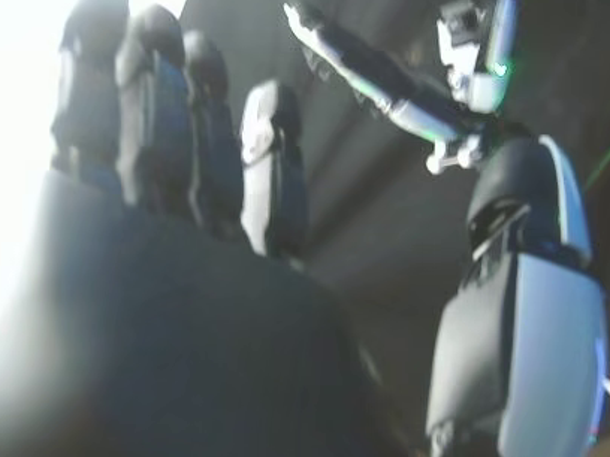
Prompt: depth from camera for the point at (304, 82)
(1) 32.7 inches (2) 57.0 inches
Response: 1

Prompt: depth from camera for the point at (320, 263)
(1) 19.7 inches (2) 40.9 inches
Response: 2

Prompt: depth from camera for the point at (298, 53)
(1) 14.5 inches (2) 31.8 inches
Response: 2

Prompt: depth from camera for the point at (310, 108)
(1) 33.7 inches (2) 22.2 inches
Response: 1

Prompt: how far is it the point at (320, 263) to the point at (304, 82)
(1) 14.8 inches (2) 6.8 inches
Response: 1

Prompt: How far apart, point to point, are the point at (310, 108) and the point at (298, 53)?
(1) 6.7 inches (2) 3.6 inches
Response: 2

